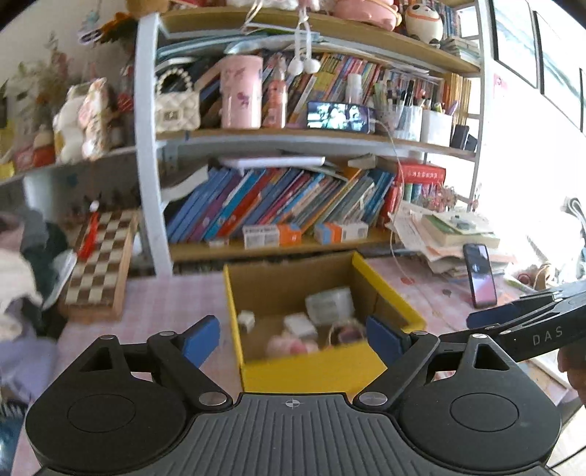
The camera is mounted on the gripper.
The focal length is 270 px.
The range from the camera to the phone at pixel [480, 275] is 0.533 m.
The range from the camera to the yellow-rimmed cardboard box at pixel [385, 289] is 0.395 m.
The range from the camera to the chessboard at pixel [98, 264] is 0.461 m.
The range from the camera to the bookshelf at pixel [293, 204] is 0.700 m.
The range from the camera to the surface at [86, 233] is 0.499 m.
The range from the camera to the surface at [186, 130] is 0.493 m.
